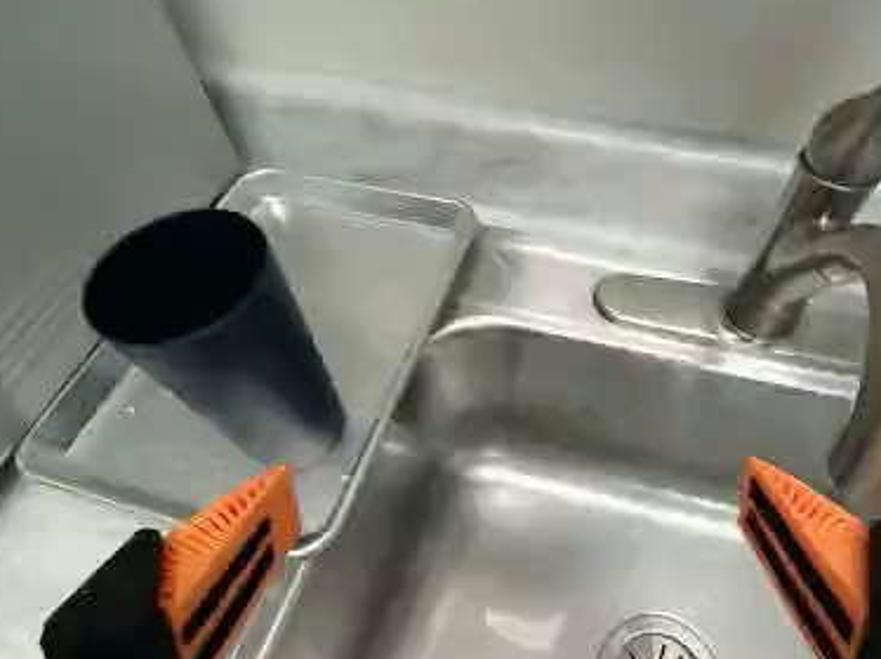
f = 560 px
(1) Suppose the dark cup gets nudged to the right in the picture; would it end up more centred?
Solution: yes
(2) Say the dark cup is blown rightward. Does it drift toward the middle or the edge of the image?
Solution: the middle
